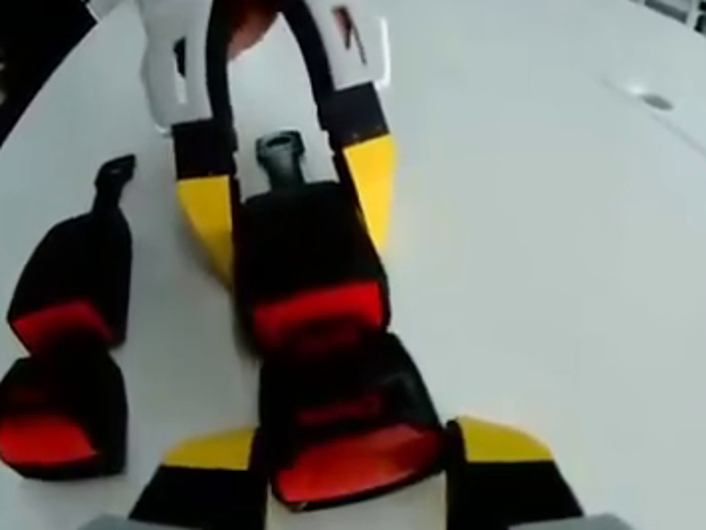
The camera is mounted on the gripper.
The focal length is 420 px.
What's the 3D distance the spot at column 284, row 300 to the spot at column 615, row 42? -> Roughly 54.8 centimetres.
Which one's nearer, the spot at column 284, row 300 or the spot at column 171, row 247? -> Closer: the spot at column 284, row 300
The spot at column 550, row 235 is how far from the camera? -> The spot at column 550, row 235 sits about 19.0 centimetres away.
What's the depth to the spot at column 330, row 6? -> It's roughly 13.7 centimetres from the lens.
